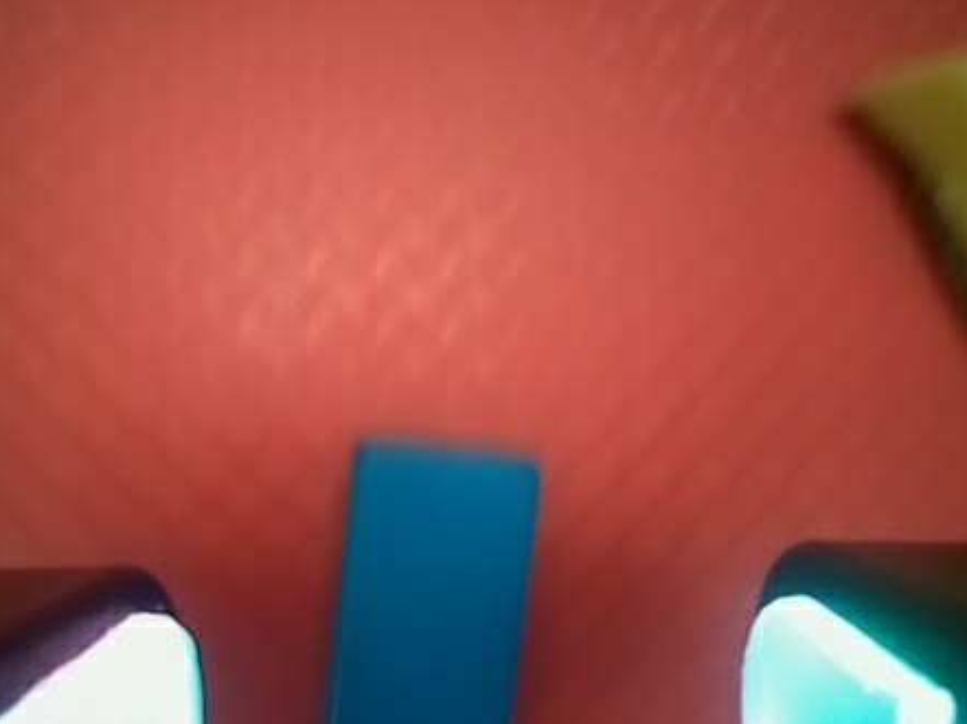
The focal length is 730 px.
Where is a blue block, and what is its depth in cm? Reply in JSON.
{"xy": [435, 578], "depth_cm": 11.1}
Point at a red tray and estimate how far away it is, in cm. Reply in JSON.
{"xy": [222, 148], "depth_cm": 12.5}
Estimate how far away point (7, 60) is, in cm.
12.1
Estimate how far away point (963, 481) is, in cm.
13.9
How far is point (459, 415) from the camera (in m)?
0.13
